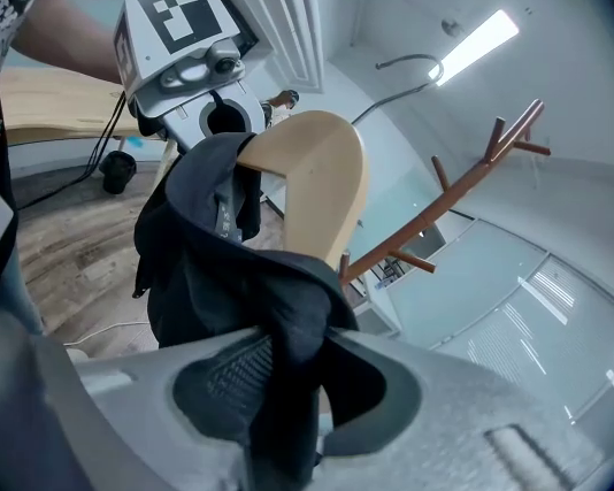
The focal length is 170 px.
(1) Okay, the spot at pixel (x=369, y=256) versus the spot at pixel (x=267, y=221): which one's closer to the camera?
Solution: spot at pixel (x=369, y=256)
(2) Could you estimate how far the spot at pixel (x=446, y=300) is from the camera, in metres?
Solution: 1.54
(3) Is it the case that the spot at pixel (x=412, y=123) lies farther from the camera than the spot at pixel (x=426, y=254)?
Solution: no
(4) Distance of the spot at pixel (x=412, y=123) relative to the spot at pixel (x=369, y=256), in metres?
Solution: 3.23
